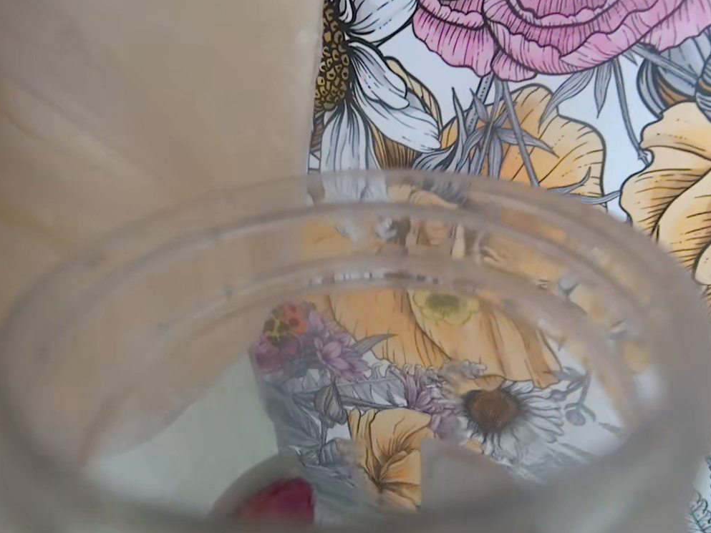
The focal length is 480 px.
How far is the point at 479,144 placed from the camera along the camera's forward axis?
0.398m

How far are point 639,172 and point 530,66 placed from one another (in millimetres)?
111

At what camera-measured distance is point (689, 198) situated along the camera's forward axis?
0.355 metres

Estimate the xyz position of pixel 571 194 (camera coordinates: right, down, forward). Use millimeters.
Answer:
(174, -53, 388)

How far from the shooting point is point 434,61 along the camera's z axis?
1.244 ft

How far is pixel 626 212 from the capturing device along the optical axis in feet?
1.240

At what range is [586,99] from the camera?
1.146 feet

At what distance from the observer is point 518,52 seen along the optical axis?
0.351 meters

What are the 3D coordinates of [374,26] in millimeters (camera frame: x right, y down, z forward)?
(15, -174, 384)

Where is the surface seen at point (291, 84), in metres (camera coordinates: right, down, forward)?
(-0.020, -0.052, 0.150)

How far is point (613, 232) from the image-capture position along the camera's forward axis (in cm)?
38.4

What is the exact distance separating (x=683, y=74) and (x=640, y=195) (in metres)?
0.083

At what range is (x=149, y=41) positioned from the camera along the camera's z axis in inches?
6.55

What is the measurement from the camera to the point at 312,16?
0.494ft
